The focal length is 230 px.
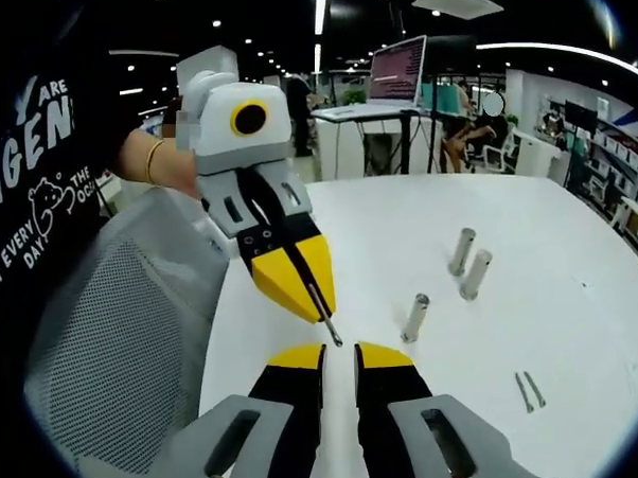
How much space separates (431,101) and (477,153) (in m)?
0.795

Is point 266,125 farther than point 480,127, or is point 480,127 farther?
point 480,127

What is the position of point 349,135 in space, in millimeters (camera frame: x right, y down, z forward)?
(261, -927, 1835)

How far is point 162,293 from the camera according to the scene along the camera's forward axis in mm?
226

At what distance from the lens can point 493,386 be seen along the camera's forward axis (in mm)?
130

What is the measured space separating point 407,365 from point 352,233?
29.6 centimetres

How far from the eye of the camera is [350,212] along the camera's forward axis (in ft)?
1.377

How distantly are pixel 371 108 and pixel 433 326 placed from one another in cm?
61.2

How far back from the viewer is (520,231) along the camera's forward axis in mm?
310

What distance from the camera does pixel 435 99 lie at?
1291mm

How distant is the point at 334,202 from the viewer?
0.458 meters

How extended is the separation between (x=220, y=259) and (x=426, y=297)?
0.995ft

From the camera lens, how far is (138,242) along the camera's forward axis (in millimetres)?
209

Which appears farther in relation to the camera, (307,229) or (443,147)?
(443,147)

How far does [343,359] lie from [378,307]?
0.074m

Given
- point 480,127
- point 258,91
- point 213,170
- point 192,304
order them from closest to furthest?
point 258,91 → point 213,170 → point 192,304 → point 480,127

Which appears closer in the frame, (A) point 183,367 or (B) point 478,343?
(B) point 478,343

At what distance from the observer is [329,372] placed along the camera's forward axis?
0.184 m

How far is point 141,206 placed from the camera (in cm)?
22.8

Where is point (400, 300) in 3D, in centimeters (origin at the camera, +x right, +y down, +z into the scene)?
(9.4, 7.2, 24.3)

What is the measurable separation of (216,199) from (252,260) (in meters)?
0.055

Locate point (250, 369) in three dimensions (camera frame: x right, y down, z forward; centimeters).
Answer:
(-7.0, 13.0, 19.0)

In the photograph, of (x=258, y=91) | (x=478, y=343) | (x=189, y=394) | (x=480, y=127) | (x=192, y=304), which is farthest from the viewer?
(x=480, y=127)
